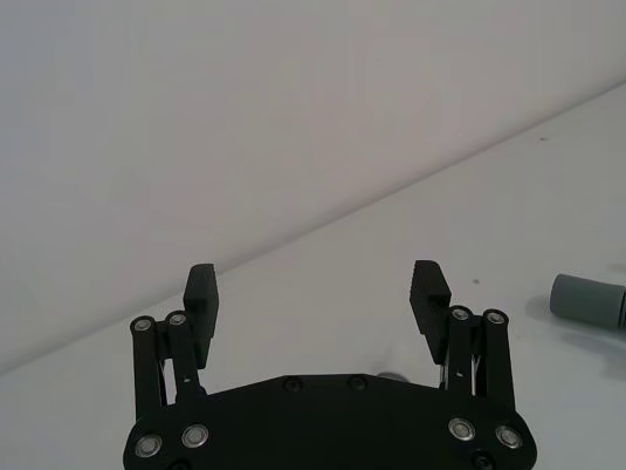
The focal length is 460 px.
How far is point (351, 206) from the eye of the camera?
0.479 m

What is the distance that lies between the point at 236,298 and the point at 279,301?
33mm

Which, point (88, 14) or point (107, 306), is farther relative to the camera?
point (107, 306)

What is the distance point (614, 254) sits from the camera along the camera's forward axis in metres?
0.360

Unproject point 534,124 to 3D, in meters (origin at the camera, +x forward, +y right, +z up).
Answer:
(0.583, 0.279, 0.139)

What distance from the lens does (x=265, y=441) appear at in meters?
0.094

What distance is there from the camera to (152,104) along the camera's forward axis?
1.057ft

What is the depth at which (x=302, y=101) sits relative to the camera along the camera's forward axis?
396 millimetres

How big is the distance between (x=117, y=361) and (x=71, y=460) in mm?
71

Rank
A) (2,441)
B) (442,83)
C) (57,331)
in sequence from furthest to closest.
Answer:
(442,83) → (57,331) → (2,441)

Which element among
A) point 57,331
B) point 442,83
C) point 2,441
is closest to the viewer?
point 2,441

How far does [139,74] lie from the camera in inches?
12.14

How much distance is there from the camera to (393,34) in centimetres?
42.4

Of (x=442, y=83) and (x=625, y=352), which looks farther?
(x=442, y=83)

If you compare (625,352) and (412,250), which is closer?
(625,352)

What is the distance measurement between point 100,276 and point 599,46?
0.654 m

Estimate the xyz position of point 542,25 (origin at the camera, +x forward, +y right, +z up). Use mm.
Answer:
(525, 262, 240)

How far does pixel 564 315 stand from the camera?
0.998 ft

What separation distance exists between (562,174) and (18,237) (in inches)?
19.30

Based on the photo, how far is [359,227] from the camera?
1.368 ft

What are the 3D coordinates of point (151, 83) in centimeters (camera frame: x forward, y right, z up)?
(31.5, -11.3, 10.6)

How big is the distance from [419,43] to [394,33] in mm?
37

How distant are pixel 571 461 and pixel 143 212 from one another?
31.3 cm
